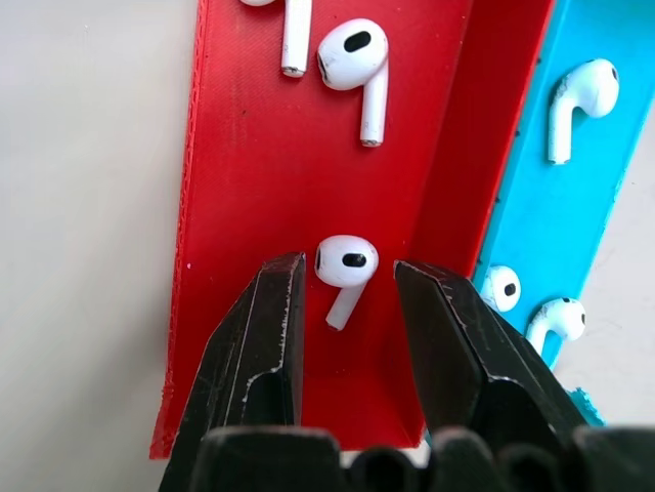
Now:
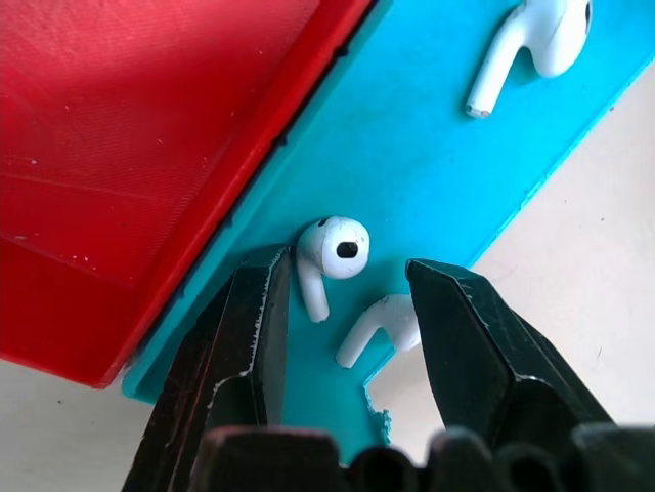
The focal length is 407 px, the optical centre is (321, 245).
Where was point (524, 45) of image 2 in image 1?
[576, 106]
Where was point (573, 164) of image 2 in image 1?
[638, 157]
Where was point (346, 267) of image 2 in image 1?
moved
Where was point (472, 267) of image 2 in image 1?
[589, 264]
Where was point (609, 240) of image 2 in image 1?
out of view
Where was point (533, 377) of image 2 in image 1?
on the gripper
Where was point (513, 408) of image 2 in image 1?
on the gripper
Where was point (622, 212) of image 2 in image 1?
out of view
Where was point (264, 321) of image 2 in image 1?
on the gripper
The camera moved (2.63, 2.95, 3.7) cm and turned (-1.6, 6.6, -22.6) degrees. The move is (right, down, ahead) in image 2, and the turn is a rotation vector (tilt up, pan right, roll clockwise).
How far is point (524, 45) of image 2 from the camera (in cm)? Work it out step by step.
In image 1: (576, 106)
Lens distortion: small
Corrected for the turn = (576, 106) rotated by (1.6, -6.6, 22.6) degrees = (550, 197)
Disparity in y = 197 - 45 = 152 px
Pixels from centre = 197 - 245 = -48 px
Depth = (focal length * move down - pixels from centre * move ahead) / disparity = (407 * 2.95 - (-48) * 3.7) / 152 = (1200.65 - (-177.6)) / 152 = 1378.25 / 152 = 9.1 cm
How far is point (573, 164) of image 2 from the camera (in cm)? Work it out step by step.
In image 1: (638, 157)
Lens distortion: small
Corrected for the turn = (638, 157) rotated by (1.6, -6.6, 22.6) degrees = (580, 263)
Disparity in y = 263 - 164 = 99 px
Pixels from centre = 263 - 245 = 18 px
Depth = (focal length * move down - pixels from centre * move ahead) / disparity = (407 * 2.95 - 18 * 3.7) / 99 = (1200.65 - 66.6) / 99 = 1134.05 / 99 = 11.5 cm
